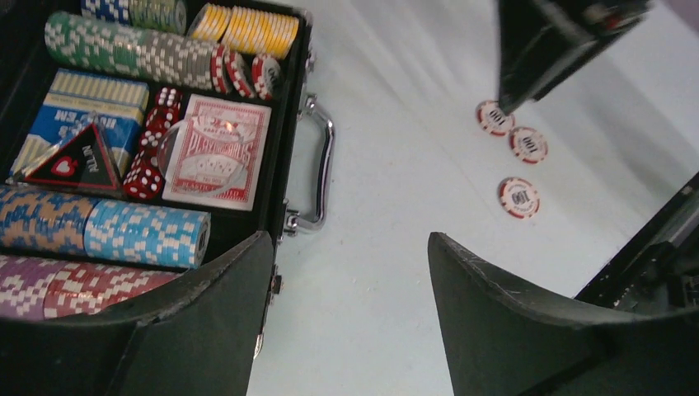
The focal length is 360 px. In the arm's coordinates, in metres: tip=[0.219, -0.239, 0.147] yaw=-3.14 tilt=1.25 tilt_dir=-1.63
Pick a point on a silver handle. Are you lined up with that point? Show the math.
Silver handle: at (299, 223)
Spot straight below the gripper: (317, 283)
Gap right in the picture ≈ -0.017 m
Gap up in the picture ≈ 0.041 m
Picture right, in the arm's axes = (cos(yaw), sin(yaw)) = (cos(-3.14), sin(-3.14)) = (-1.000, -0.002)
Picture up, in the arm's axes = (-sin(yaw), cos(yaw)) = (0.002, -1.000)
Move = gap right × picture right + gap up × picture up = -0.017 × (-1.000, -0.002) + 0.041 × (0.002, -1.000) = (0.017, -0.041) m
New position = tip + move = (0.219, -0.239) + (0.017, -0.041) = (0.236, -0.280) m
Length of the move = √(0.017² + (-0.041)²) = 0.044 m
Lined up (within 0.02 m)? 0.044 ≥ 0.02, so no
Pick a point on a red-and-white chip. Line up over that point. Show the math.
Red-and-white chip: at (520, 201)
Spot straight below the gripper: (317, 283)
Gap right in the picture ≈ 0.189 m
Gap up in the picture ≈ 0.080 m
Picture right, in the arm's axes = (cos(yaw), sin(yaw)) = (cos(-3.14), sin(-3.14)) = (-1.000, -0.002)
Picture up, in the arm's axes = (-sin(yaw), cos(yaw)) = (0.002, -1.000)
Move = gap right × picture right + gap up × picture up = 0.189 × (-1.000, -0.002) + 0.080 × (0.002, -1.000) = (-0.189, -0.080) m
New position = tip + move = (0.219, -0.239) + (-0.189, -0.080) = (0.030, -0.319) m
Length of the move = √((-0.189)² + (-0.080)²) = 0.205 m
Lined up before the move (within 0.02 m)? 0.205 ≥ 0.02, so no
